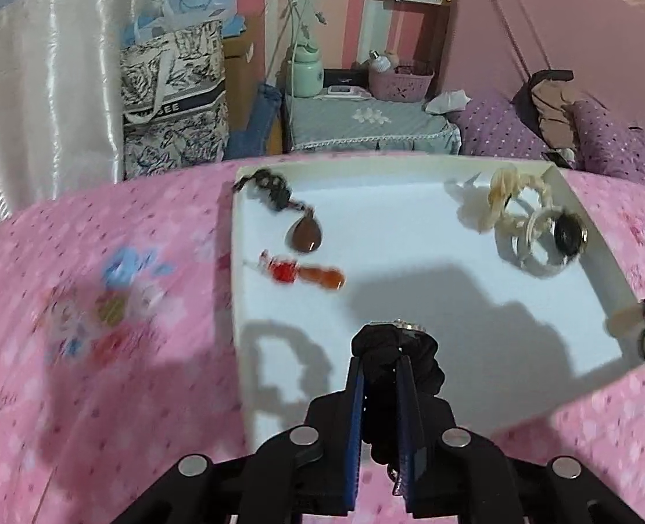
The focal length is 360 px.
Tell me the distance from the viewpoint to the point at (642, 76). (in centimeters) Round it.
Approximately 85 centimeters.

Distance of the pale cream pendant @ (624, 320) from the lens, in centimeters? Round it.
Looks like 15 centimeters.

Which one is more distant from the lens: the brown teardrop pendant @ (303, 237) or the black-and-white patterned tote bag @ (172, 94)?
The black-and-white patterned tote bag sits farther back.

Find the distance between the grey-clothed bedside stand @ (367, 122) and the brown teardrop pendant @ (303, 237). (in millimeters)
The distance is about 758 millimeters.

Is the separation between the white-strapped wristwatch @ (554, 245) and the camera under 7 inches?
No

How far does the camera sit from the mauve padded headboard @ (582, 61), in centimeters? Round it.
Close to 85 centimeters.

